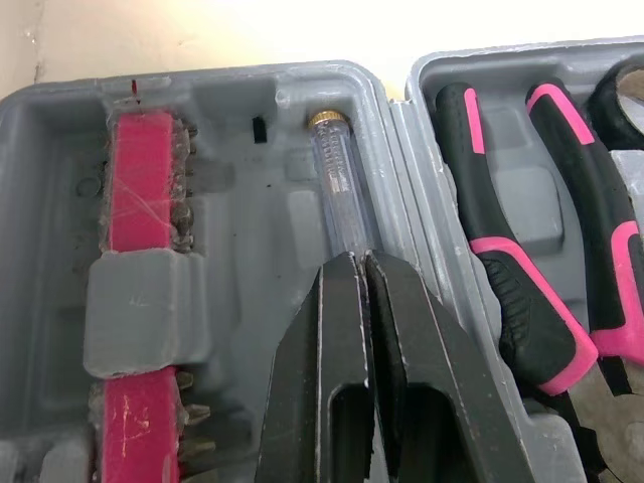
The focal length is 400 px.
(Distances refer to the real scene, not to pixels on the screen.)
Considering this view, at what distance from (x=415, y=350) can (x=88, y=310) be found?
3.09 inches

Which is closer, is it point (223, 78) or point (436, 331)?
point (436, 331)

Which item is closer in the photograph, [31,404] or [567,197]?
[31,404]

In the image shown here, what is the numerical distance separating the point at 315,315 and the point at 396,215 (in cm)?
4.6

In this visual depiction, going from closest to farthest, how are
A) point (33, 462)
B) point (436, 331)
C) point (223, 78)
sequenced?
point (436, 331) → point (33, 462) → point (223, 78)

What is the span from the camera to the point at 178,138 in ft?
0.38

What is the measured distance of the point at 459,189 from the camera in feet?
0.36

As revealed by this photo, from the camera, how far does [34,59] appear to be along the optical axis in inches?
6.00

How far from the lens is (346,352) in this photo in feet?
0.20

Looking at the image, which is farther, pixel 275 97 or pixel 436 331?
pixel 275 97

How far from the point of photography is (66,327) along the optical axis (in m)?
0.10

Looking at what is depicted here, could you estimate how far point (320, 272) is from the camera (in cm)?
8.0

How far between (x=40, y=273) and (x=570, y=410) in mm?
143

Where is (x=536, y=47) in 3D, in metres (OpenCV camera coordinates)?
(0.068, -0.063, 0.124)

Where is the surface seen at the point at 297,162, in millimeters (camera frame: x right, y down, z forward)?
(-8, -26, 128)

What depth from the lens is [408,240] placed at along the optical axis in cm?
10.2

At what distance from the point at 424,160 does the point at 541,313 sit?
50 mm

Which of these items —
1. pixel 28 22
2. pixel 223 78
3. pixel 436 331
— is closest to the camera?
pixel 436 331

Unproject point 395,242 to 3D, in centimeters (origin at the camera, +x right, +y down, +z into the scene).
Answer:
(1.9, 0.0, 10.2)

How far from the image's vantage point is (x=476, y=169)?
0.11 meters

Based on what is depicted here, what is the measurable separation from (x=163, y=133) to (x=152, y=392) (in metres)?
0.07

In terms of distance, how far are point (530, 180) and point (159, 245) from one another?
0.12 meters

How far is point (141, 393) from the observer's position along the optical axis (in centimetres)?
8.9
